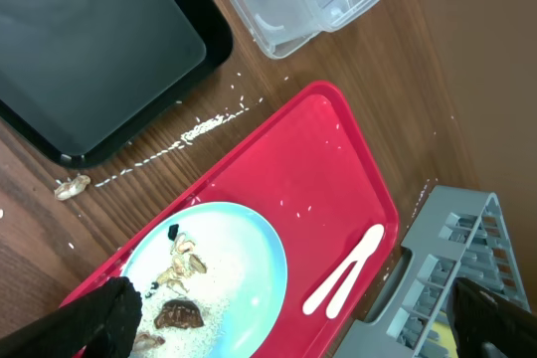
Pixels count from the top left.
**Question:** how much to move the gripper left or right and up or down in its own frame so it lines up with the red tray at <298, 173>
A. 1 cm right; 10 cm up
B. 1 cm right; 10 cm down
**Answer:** B.

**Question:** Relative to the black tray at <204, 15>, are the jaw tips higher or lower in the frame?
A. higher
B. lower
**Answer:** B.

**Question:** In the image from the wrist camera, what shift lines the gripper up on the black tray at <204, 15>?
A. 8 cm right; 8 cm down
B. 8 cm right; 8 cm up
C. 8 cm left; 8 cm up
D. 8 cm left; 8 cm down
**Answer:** C.

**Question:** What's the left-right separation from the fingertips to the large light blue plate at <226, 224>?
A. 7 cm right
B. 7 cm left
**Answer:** B.

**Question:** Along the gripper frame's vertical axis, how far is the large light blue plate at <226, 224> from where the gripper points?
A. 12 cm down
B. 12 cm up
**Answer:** A.

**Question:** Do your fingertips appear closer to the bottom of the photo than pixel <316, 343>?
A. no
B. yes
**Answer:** A.

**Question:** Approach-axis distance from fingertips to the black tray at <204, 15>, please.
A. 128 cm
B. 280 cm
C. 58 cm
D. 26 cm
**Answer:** D.

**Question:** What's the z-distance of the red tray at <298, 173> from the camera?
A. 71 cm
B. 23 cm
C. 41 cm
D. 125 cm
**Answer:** C.

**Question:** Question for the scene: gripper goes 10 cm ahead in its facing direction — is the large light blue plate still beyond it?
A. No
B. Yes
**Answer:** B.

